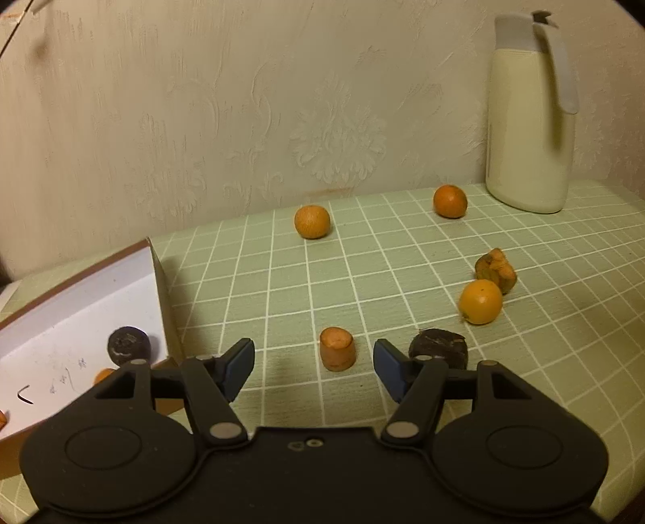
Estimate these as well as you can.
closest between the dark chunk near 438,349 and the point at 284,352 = dark chunk near 438,349
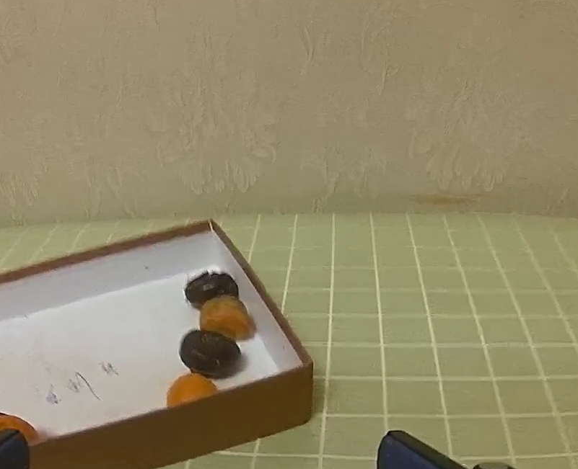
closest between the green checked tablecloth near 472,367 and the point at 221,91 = green checked tablecloth near 472,367
